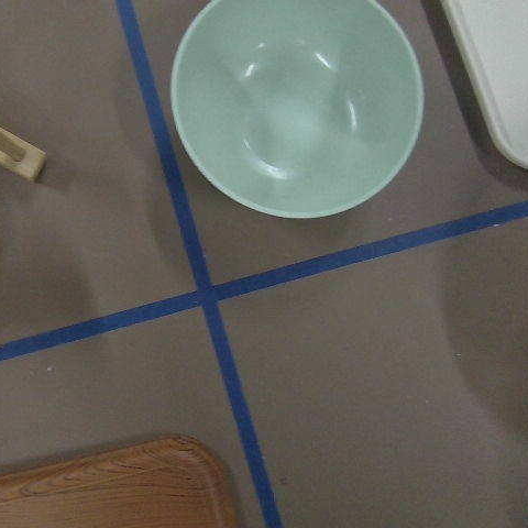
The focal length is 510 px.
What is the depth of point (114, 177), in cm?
32.5
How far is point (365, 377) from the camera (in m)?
0.320
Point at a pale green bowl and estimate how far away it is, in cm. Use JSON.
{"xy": [297, 94], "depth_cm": 31.4}
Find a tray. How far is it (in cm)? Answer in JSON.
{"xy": [517, 44], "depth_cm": 32.8}
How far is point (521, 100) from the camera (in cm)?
32.5
